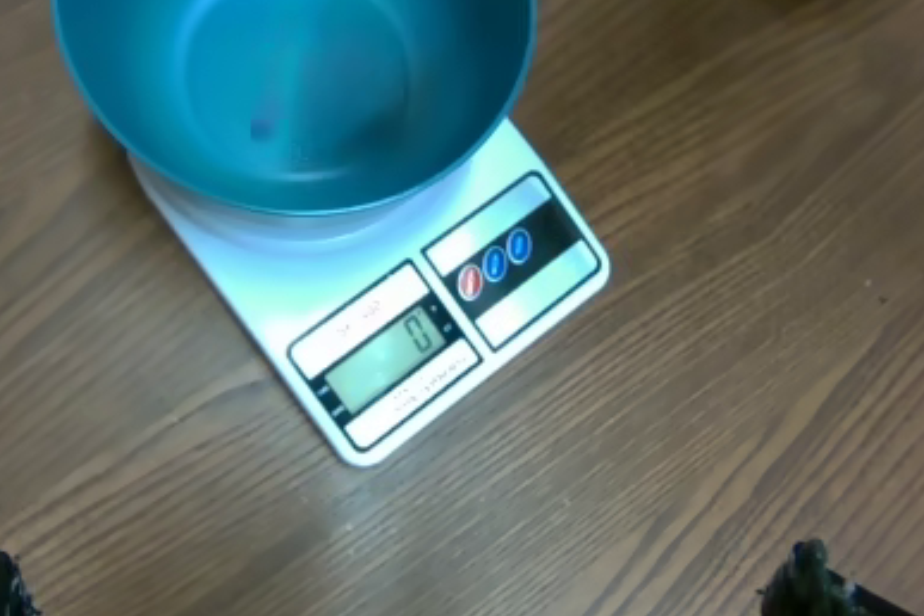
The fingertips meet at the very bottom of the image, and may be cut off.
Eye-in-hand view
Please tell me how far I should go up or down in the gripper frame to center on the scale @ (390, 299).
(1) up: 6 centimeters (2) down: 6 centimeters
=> 2
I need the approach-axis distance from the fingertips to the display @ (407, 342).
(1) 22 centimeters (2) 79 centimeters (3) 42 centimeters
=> 1
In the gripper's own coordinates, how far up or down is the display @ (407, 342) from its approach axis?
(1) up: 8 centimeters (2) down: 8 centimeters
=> 2
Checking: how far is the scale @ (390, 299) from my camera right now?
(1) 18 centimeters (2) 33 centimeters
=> 2
